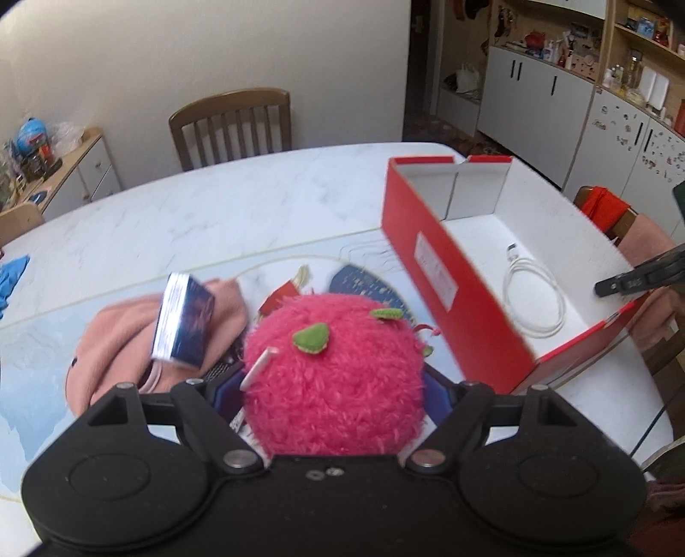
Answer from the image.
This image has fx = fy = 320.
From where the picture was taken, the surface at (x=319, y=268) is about 0.38 m away.
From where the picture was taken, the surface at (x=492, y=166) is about 0.37 m away.
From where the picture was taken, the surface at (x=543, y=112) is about 1.55 m away.
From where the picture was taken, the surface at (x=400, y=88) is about 1.15 m away.
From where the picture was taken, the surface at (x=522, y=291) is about 0.35 m away.
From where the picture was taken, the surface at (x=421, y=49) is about 2.29 m away.
